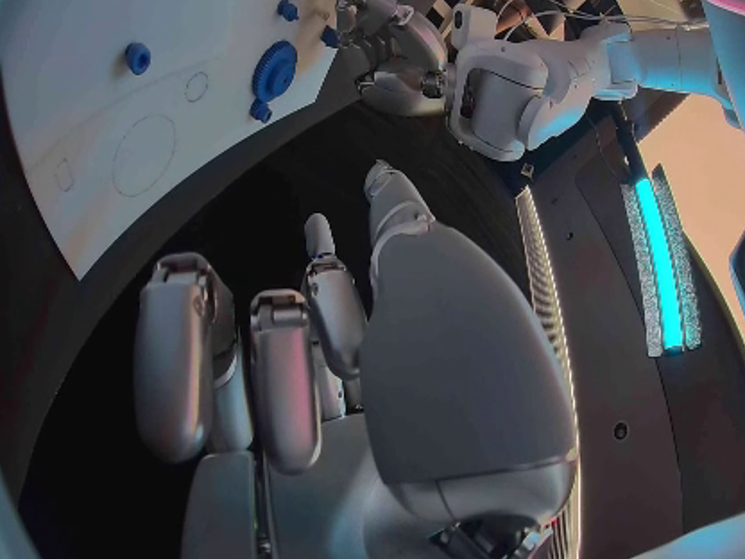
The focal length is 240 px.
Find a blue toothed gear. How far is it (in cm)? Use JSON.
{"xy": [274, 72], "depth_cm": 20.7}
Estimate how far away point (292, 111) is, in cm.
33.2
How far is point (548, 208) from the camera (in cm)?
202.8
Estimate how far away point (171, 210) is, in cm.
20.7
